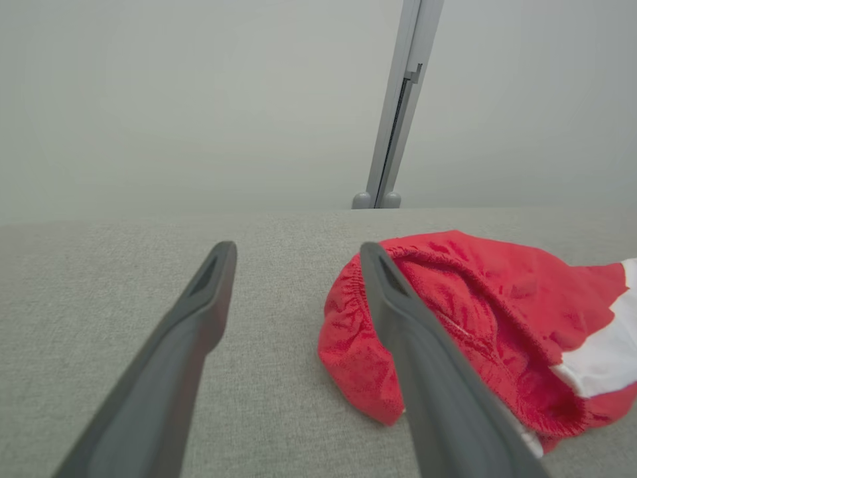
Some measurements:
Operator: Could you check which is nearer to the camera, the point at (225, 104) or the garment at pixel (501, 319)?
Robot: garment at pixel (501, 319)
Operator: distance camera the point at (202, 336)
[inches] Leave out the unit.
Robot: 2.9
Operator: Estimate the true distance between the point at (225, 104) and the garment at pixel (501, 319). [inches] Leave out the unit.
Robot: 21.1
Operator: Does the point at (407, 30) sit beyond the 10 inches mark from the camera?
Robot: Yes
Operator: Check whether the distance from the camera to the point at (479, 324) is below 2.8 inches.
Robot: No
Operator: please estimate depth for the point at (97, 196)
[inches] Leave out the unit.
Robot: 24.0
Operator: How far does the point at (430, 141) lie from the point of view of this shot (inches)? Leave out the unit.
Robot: 26.4
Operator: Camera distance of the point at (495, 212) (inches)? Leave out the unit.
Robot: 16.8
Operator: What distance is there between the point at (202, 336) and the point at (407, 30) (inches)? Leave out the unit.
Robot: 24.8
